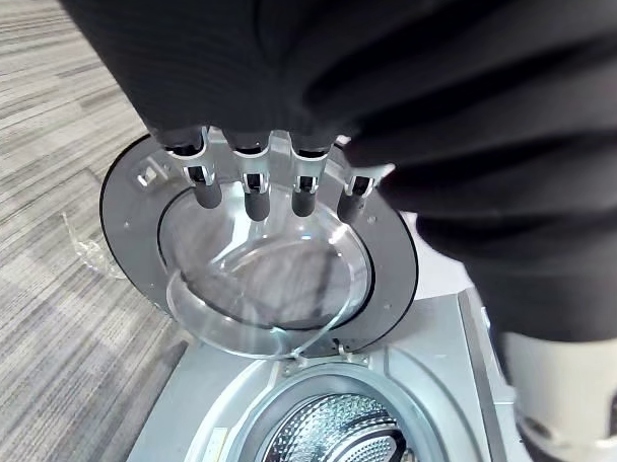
the surface at x=478, y=62 range from camera = 5.1cm
the surface at x=253, y=202 z-depth = 18.0cm
distance camera to the surface at x=140, y=385 = 59.8cm
3D dist the surface at x=246, y=74 to the surface at x=278, y=248 = 25.9cm
camera depth of the surface at x=148, y=387 = 60.8cm
the surface at x=214, y=52 depth from viewpoint = 6.7cm
